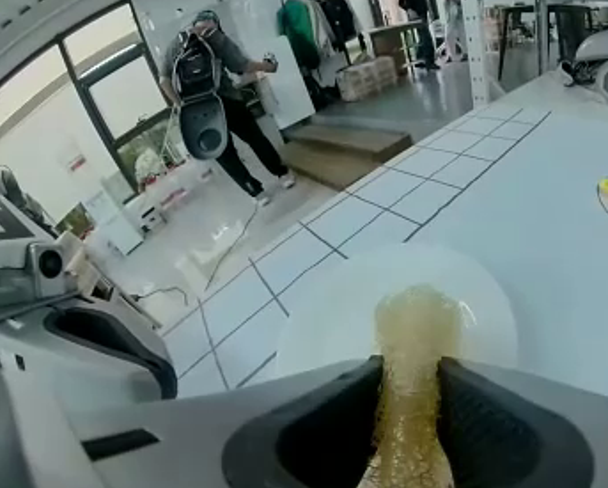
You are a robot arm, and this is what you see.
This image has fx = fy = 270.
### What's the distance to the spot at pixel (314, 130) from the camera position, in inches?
112.2 in

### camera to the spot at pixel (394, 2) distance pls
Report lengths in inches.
124.2 in

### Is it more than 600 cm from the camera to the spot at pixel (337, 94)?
no

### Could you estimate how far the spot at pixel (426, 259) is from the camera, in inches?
7.2 in

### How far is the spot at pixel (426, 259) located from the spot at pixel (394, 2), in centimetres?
492.6 cm

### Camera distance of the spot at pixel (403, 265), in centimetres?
19.1 cm

